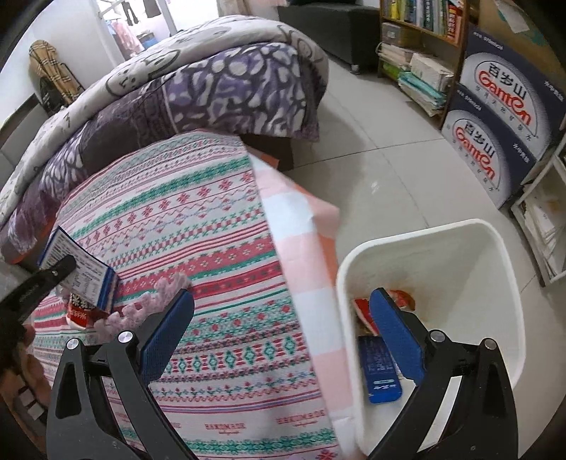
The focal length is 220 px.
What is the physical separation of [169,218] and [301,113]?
12.20 inches

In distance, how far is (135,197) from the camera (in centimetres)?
26.3

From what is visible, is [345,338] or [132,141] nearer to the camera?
[345,338]

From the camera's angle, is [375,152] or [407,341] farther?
[375,152]

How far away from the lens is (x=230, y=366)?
0.524ft

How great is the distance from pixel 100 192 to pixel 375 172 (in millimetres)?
673

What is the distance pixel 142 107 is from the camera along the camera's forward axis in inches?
12.55

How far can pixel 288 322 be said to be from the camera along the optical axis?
0.568ft

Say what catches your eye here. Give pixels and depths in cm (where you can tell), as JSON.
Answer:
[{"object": "tiled floor", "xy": [389, 177], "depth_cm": 55.2}, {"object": "red wrapper", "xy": [364, 311]}, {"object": "pink fuzzy strip", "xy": [152, 301], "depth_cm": 19.2}, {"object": "white trash bin", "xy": [495, 255]}, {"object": "blue packet", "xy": [380, 372], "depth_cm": 26.5}]

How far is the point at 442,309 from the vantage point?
0.977 feet

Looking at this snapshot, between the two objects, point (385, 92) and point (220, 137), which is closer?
point (220, 137)

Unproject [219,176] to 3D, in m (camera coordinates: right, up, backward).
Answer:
(-0.083, 0.070, -0.267)

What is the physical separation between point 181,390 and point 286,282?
154 millimetres

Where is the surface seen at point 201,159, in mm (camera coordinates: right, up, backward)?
(-122, 106, -296)

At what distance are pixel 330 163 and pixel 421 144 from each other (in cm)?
35.3

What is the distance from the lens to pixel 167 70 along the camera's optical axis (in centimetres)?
32.2

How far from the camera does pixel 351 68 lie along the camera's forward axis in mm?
897

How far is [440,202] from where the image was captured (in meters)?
0.492
